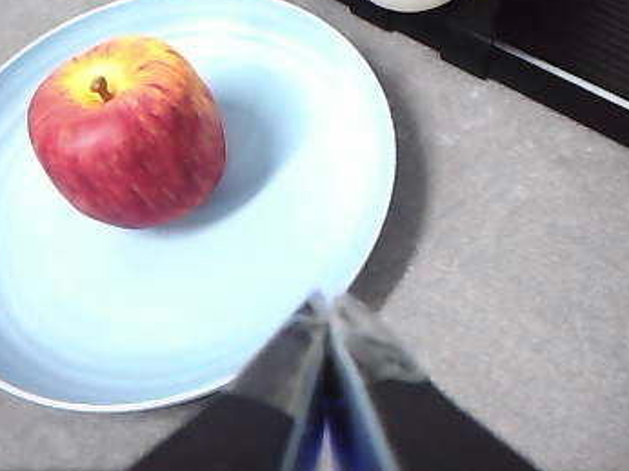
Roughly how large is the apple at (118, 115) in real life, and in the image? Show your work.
Physical span ≈ 7.1 cm
Opposite edges: (87, 52), (171, 219)
Apparent span = √((171 - 87)² + (219 - 52)²) = 187 px
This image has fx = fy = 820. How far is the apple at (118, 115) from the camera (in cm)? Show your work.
Depth = focal length · physical span / apparent span = 820 · 7.1 / 187 = 31.1 cm
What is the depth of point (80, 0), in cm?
42.7
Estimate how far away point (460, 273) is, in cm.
31.7
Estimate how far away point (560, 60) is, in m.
0.359
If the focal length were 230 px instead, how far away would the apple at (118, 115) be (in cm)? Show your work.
Depth = focal length · physical span / apparent span = 230 · 7.1 / 187 = 8.7 cm
